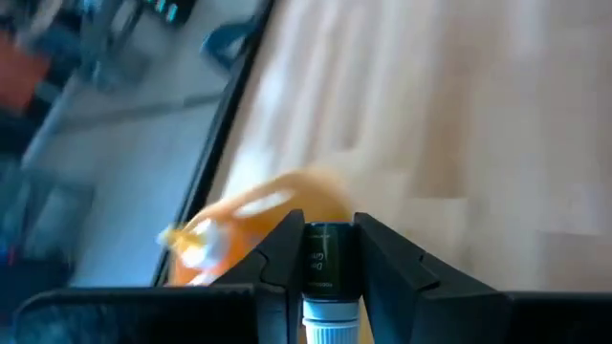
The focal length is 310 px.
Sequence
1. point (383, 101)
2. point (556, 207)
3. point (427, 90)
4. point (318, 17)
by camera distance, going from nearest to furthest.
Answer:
point (556, 207)
point (427, 90)
point (383, 101)
point (318, 17)

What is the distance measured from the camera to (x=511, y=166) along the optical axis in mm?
208

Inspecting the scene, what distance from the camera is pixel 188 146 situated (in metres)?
2.092

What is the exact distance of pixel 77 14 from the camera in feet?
9.138

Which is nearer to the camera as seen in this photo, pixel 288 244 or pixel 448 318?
pixel 448 318

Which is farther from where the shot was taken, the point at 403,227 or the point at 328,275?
the point at 403,227

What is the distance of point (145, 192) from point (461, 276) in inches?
94.49

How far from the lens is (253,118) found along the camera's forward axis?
400 millimetres

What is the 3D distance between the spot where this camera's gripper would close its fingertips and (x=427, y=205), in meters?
0.143

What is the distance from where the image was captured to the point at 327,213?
219 mm

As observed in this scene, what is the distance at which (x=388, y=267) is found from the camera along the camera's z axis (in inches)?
3.02

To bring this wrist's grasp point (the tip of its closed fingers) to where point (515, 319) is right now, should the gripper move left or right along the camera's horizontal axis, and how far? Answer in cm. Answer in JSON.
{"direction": "right", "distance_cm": 1.7}

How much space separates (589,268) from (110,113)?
3.959m

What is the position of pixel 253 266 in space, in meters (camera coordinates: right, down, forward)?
(-0.012, 0.020, 0.067)

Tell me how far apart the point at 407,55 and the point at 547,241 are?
20.0cm

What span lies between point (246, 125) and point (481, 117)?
27.3 centimetres

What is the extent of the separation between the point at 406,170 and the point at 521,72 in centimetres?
11.1

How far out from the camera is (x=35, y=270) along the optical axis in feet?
7.025

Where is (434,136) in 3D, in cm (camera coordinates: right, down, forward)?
(10.2, -3.2, 24.9)

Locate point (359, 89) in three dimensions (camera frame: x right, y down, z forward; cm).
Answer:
(5.2, -8.9, 31.7)

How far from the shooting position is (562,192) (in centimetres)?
18.6

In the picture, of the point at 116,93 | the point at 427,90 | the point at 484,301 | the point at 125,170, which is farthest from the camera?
the point at 116,93

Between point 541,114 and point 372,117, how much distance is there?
130 millimetres

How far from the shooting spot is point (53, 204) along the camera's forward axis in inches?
105.60

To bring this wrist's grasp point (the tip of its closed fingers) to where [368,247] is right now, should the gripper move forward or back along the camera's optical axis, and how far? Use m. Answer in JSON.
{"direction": "back", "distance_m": 0.022}

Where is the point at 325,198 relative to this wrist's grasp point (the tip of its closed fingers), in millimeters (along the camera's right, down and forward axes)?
(2, -4, 99)

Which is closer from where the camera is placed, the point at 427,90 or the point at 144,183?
the point at 427,90
